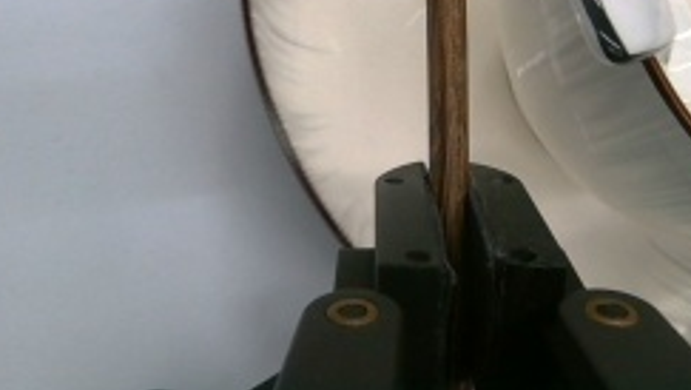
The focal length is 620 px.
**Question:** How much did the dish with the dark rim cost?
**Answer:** I can't tell from the photo.

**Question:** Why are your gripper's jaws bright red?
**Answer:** The jaws aren't red; they're black.

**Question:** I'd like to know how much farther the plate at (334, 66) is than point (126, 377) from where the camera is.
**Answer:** 0.024 m

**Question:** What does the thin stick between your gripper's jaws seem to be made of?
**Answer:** It seems to be made of brown wood.

